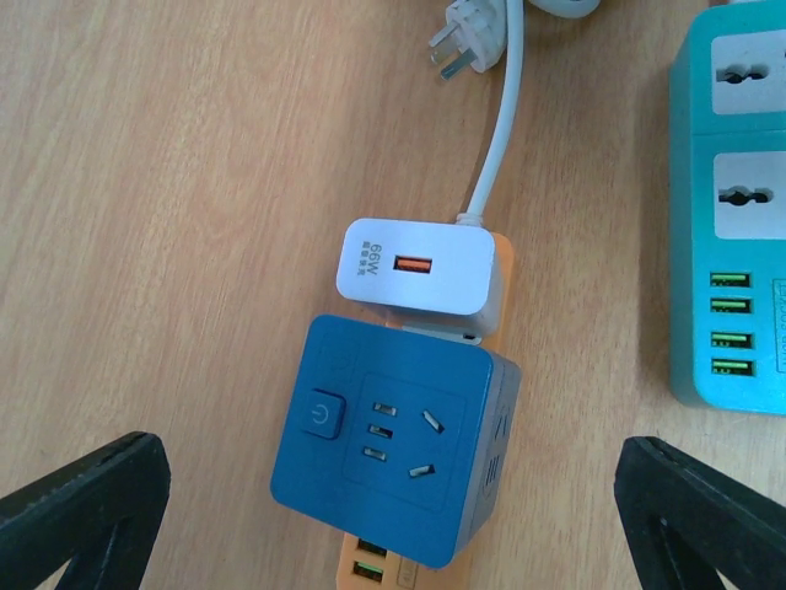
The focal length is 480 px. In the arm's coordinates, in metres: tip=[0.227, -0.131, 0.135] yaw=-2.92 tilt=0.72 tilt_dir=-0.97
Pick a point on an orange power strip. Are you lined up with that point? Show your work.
Orange power strip: pixel (386, 570)
Going straight down, the gripper lands at: (434, 444)
Error right in the picture ≈ -0.034 m
Error up in the picture ≈ -0.054 m
Picture right, in the arm's axes = (cos(yaw), sin(yaw)) = (cos(-2.92), sin(-2.92)) = (-0.976, -0.220)
Picture up, in the arm's axes = (-sin(yaw), cos(yaw)) = (0.220, -0.976)
Move = error right · picture right + error up · picture up = -0.034 · (-0.976, -0.220) + (-0.054) · (0.220, -0.976) = (0.021, 0.060) m
Goal = tip + move = (0.227, -0.131) + (0.021, 0.060) = (0.248, -0.071) m
Length of the move = √(0.021² + 0.060²) = 0.064 m
Lined up (within 0.02 m)? 0.064 ≥ 0.02, so no
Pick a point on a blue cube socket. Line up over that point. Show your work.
Blue cube socket: pixel (391, 457)
Going straight down, the gripper lands at: (434, 444)
Error right in the picture ≈ -0.012 m
Error up in the picture ≈ -0.004 m
Picture right, in the arm's axes = (cos(yaw), sin(yaw)) = (cos(-2.92), sin(-2.92)) = (-0.976, -0.220)
Picture up, in the arm's axes = (-sin(yaw), cos(yaw)) = (0.220, -0.976)
Move = error right · picture right + error up · picture up = -0.012 · (-0.976, -0.220) + (-0.004) · (0.220, -0.976) = (0.011, 0.007) m
Goal = tip + move = (0.227, -0.131) + (0.011, 0.007) = (0.238, -0.124) m
Length of the move = √(0.011² + 0.007²) = 0.013 m
Already lined up (within 0.02 m)? 0.013 < 0.02, so yes
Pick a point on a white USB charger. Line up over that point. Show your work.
White USB charger: pixel (424, 275)
Going straight down, the gripper lands at: (434, 444)
Error right in the picture ≈ -0.005 m
Error up in the picture ≈ 0.050 m
Picture right, in the arm's axes = (cos(yaw), sin(yaw)) = (cos(-2.92), sin(-2.92)) = (-0.976, -0.220)
Picture up, in the arm's axes = (-sin(yaw), cos(yaw)) = (0.220, -0.976)
Move = error right · picture right + error up · picture up = -0.005 · (-0.976, -0.220) + 0.050 · (0.220, -0.976) = (0.016, -0.048) m
Goal = tip + move = (0.227, -0.131) + (0.016, -0.048) = (0.243, -0.179) m
Length of the move = √(0.016² + (-0.048)²) = 0.051 m
Already lined up (within 0.02 m)? 0.051 ≥ 0.02, so no
